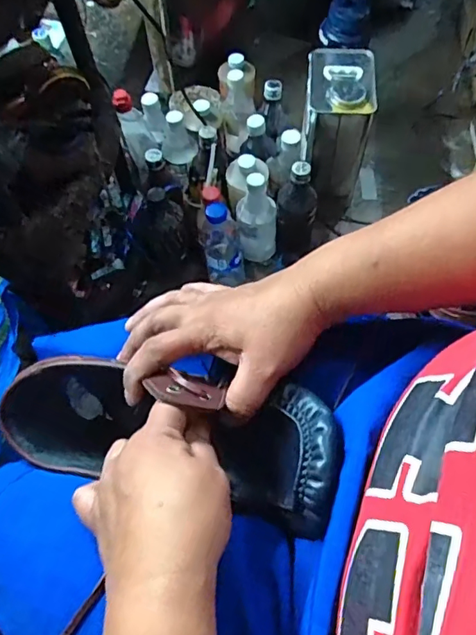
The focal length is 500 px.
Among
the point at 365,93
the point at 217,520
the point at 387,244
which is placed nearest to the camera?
the point at 217,520

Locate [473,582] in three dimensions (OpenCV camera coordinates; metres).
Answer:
(0.073, 0.082, 0.155)

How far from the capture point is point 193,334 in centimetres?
33.2

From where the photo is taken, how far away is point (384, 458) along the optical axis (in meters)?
0.247

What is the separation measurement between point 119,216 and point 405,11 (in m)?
0.872

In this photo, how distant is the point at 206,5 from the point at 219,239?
2.009 feet

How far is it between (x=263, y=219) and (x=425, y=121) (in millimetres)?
502

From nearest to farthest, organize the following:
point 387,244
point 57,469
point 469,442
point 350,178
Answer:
point 469,442 → point 387,244 → point 57,469 → point 350,178

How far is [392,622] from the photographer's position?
198mm

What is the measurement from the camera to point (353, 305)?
31.8cm

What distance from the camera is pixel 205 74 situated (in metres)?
1.179

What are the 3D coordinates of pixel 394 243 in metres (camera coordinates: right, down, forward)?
(0.096, -0.045, 0.305)

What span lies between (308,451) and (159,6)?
0.929m

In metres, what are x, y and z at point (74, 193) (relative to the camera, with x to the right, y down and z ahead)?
(-0.216, -0.163, 0.654)

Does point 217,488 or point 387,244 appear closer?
point 217,488

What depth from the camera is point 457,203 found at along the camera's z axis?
0.296 metres

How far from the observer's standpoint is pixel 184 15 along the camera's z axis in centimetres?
105.1

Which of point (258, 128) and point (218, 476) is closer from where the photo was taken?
point (218, 476)

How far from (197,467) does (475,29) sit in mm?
1274

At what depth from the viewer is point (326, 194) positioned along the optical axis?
1.004m

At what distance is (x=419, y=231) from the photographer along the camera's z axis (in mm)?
302

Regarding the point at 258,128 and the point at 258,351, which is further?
the point at 258,128
